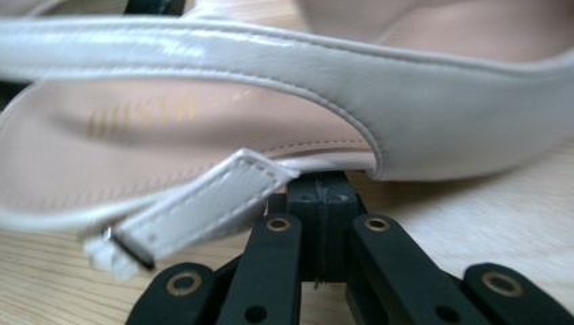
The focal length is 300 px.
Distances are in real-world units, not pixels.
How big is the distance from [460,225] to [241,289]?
90 mm

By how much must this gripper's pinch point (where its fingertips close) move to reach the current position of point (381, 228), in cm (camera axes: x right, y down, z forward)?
(1.3, 0.9, -4.3)

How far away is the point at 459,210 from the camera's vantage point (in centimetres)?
10.9

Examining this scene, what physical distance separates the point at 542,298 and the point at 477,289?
1.0 cm

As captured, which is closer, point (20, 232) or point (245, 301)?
point (245, 301)

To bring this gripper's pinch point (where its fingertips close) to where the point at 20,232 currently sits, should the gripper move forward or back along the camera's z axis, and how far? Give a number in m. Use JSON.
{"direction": "forward", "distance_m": 0.053}

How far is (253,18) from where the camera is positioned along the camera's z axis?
170mm

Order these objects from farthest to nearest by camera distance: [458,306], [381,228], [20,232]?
[20,232] → [381,228] → [458,306]

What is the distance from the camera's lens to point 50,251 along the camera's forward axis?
15.2cm

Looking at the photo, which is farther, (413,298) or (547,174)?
(547,174)

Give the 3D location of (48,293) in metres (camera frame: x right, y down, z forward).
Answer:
(-0.116, 0.064, 0.142)

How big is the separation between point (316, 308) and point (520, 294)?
6.6 centimetres

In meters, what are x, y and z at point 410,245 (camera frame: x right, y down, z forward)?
(0.026, 0.018, 0.062)

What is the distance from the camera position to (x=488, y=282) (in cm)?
5.4

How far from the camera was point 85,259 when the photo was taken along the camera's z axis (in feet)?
0.468

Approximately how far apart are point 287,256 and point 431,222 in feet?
0.242

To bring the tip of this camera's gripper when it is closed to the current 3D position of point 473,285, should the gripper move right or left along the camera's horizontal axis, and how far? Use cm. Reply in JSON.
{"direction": "right", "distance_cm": 2.6}

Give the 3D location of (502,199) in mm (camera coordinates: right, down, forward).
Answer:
(78, 14, 105)

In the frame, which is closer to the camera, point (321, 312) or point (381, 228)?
point (381, 228)

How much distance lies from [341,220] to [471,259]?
58 mm

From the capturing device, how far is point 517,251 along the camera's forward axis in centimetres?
9.8

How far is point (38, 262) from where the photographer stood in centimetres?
15.2

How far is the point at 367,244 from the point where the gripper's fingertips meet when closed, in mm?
51

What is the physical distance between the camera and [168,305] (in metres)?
0.051

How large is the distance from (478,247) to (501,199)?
20mm

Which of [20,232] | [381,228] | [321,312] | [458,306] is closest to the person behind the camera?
[458,306]

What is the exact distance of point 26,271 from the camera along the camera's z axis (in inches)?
6.00
